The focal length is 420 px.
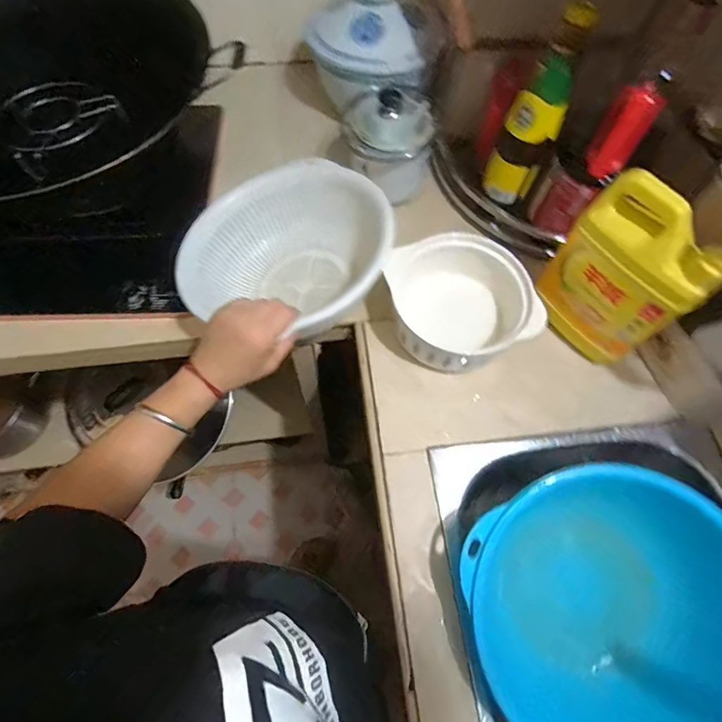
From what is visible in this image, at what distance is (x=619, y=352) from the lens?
0.531 metres

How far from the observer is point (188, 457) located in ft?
3.493

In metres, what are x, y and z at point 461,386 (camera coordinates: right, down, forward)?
(0.145, 0.037, 0.607)

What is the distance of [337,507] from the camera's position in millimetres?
1298

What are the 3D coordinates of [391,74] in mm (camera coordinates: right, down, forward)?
(46, -434, 642)

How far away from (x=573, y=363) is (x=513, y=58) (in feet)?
1.460

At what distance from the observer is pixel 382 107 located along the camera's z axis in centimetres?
59.9

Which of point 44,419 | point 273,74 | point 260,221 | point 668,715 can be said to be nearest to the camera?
point 668,715

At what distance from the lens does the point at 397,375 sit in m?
0.631

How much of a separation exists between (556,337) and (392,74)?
0.463 metres

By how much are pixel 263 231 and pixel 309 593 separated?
18.53 inches

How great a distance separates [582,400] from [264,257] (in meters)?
0.476

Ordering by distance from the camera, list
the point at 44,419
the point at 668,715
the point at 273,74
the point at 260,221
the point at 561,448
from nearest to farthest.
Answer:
the point at 668,715 < the point at 561,448 < the point at 260,221 < the point at 273,74 < the point at 44,419

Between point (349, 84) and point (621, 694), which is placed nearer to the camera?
point (621, 694)

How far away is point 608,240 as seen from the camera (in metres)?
0.449

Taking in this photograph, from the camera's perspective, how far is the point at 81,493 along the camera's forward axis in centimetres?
36.9

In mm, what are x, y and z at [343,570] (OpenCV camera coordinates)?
(-52, 604, 1219)

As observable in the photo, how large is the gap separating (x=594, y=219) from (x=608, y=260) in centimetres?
4.8

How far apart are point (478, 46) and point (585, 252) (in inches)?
14.44

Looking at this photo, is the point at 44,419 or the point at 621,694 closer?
the point at 621,694

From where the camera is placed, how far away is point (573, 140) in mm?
547

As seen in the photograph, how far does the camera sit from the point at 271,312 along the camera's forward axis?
1.418 feet
